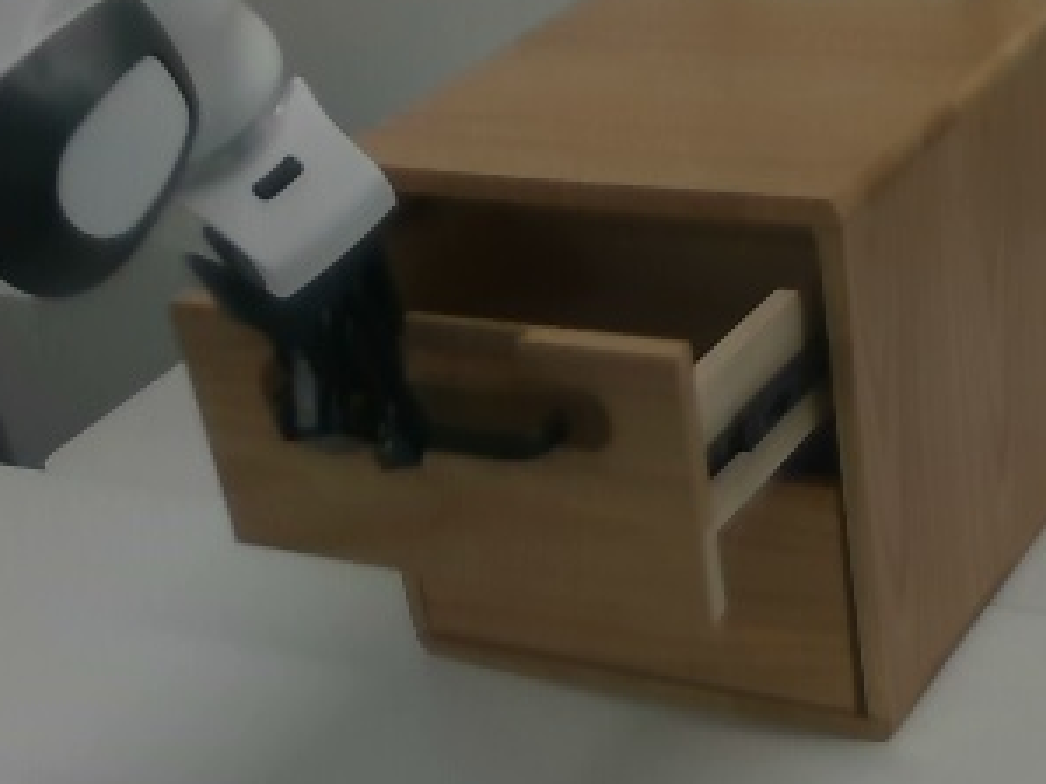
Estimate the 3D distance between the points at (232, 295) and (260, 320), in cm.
1.7
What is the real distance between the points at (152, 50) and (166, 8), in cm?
2.9
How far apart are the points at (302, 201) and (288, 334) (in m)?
0.100
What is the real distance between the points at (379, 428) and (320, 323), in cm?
6.5
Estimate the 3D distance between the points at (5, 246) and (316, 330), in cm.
20.0
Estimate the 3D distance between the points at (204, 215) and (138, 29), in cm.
9.0
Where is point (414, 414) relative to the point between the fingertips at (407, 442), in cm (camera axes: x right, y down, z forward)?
0.4, -1.3, -0.4
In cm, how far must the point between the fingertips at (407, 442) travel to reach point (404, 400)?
2.3
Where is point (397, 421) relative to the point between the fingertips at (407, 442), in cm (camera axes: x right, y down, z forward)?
0.0, -0.6, -3.8
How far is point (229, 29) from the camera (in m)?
0.814
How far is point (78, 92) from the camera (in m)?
0.739
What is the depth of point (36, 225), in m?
0.743
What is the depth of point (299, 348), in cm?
93.0
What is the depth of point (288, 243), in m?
0.827
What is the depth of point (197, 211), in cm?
83.7
